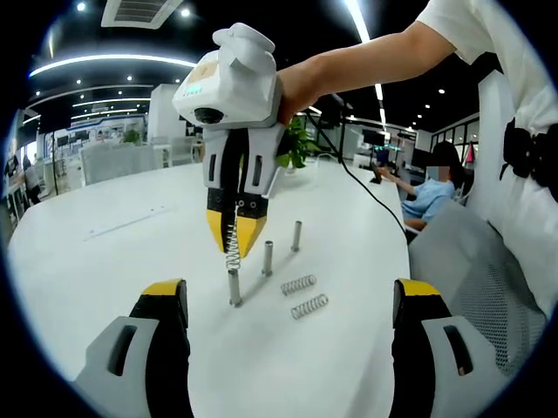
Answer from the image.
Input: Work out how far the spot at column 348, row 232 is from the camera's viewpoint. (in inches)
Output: 17.1 inches
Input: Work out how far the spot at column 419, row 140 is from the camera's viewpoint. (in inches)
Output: 182.6 inches
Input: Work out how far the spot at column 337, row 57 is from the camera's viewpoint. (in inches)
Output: 5.7 inches
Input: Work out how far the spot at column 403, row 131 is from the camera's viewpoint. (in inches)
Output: 194.9 inches
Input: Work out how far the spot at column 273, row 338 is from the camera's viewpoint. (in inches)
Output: 6.6 inches
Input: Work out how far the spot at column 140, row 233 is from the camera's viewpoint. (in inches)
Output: 12.0 inches
